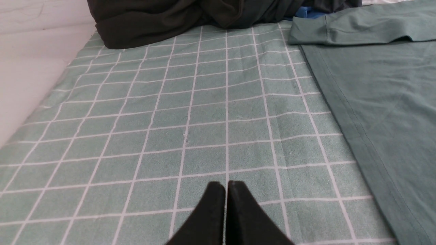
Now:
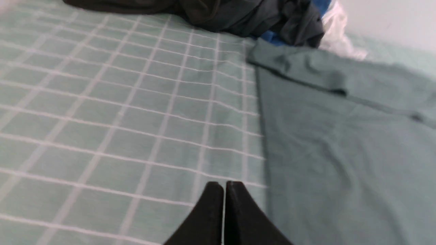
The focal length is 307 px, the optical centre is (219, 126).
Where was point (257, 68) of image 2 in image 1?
[301, 48]
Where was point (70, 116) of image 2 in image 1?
[145, 150]
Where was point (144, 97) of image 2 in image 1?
[202, 112]
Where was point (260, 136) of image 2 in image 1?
[327, 112]
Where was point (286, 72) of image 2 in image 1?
[333, 40]
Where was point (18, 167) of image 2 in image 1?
[117, 208]
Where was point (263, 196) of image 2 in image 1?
[353, 171]
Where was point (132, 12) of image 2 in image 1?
[167, 38]
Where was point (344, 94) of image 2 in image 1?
[408, 39]
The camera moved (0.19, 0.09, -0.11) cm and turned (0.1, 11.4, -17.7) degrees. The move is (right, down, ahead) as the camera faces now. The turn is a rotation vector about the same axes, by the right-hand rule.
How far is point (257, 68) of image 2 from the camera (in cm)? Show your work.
Same point in image 1: (301, 48)
Lens distortion: small
Without the rotation = (301, 48) rotated by (-0.1, -11.4, 17.7) degrees = (258, 70)
Parallax in y = 70 - 68 = 2 px, too small to triangulate
Depth by eye ~ 49.8 cm
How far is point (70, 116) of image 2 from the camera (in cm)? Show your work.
Same point in image 1: (145, 150)
Lens distortion: small
Without the rotation = (145, 150) rotated by (-0.1, -11.4, 17.7) degrees = (73, 117)
Parallax in x = 73 - 70 = 3 px, too small to triangulate
Depth by eye ~ 31.6 cm
